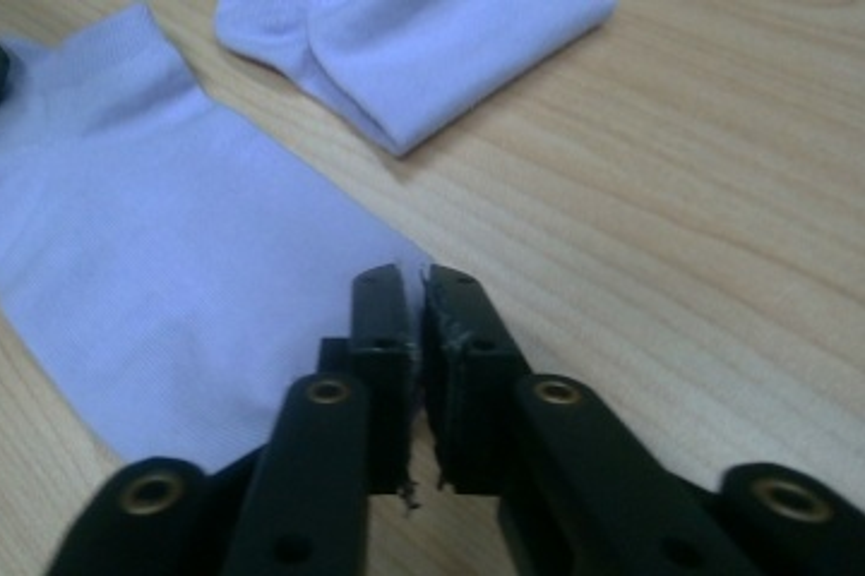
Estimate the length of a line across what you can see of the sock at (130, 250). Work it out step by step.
Actual size: about 8.3 cm
Edge pixels: (33, 352), (251, 125)
Size in pixels = sqrt((251 - 33)^2 + (352 - 125)^2) = 315 px
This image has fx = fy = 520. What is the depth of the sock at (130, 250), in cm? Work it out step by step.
Depth = focal length * actual size / size in pixels = 520 * 8.3 / 315 = 13.7 cm
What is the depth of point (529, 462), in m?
0.063
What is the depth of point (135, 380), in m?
0.121
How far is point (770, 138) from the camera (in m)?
0.138
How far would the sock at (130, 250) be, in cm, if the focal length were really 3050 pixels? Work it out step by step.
Depth = focal length * actual size / size in pixels = 3050 * 8.3 / 315 = 80.4 cm
